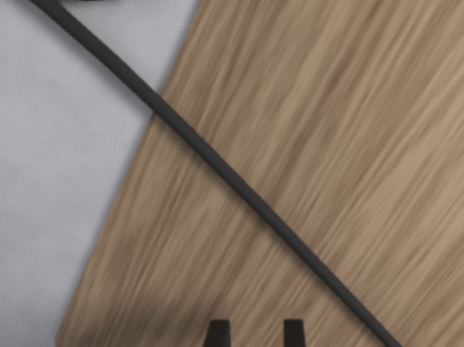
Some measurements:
* **fingertip move to the surface at 235,282 (millimetres):** 14 to the left, 9 up, 32 forward
* **the surface at 17,148 horizontal offset from tool tip (millimetres):** 114 to the left
* **EE-frame delta to the surface at 48,338 (millimetres):** 123 to the left, 27 down, 34 forward
* **the surface at 17,148 camera range (millimetres):** 159
* **gripper line to the surface at 17,148, vertical (wrist cam) (millimetres):** 84 up
